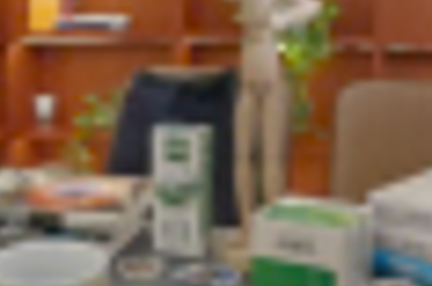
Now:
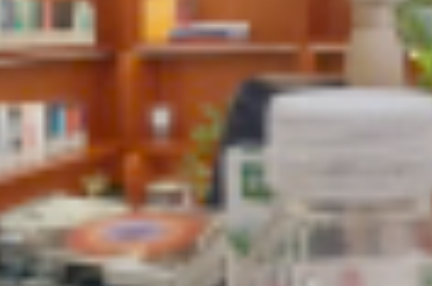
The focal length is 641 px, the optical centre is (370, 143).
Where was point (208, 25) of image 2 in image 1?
[90, 18]
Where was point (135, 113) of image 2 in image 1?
[20, 101]
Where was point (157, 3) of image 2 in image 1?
out of view
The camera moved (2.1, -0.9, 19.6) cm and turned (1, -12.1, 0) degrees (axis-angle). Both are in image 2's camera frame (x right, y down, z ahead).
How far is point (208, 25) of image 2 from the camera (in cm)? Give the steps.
In image 1: (90, 18)
Lens distortion: too large to triangulate
Estimated depth ~ 256.8 cm
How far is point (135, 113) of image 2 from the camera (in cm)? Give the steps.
In image 1: (20, 101)
Lens distortion: too large to triangulate
Estimated depth ~ 263.8 cm
